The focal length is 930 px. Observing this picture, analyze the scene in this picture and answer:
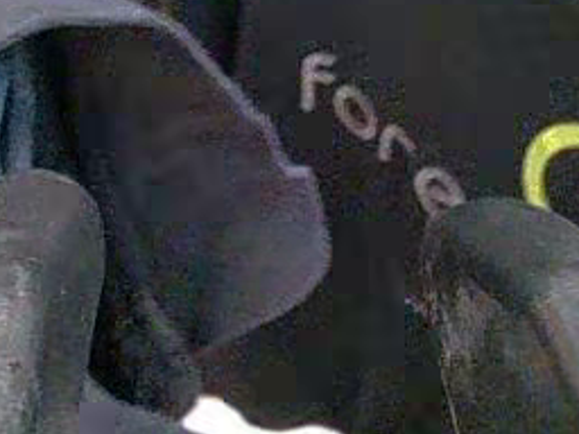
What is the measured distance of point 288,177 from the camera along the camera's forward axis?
0.762 ft

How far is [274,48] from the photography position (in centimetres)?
34.8

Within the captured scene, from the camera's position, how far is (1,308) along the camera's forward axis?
0.219 ft

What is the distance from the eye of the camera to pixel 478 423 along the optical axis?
0.090 m

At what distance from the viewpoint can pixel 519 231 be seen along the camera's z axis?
8.8 cm
